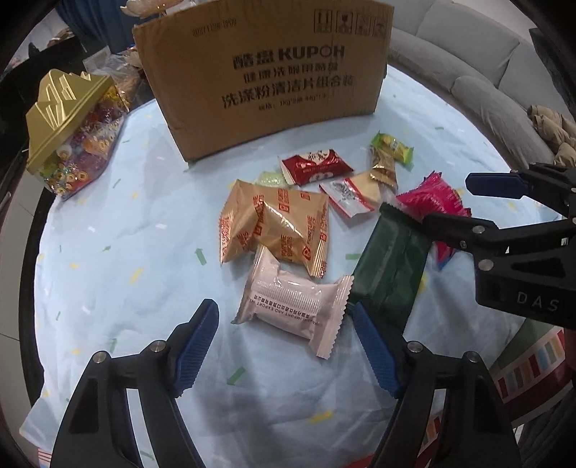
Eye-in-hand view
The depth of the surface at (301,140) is 8.1 inches.
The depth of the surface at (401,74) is 12.1 inches.
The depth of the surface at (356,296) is 5.3 inches.
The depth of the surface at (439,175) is 6.2 inches.
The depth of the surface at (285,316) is 4.5 inches.
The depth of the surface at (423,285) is 5.4 inches.
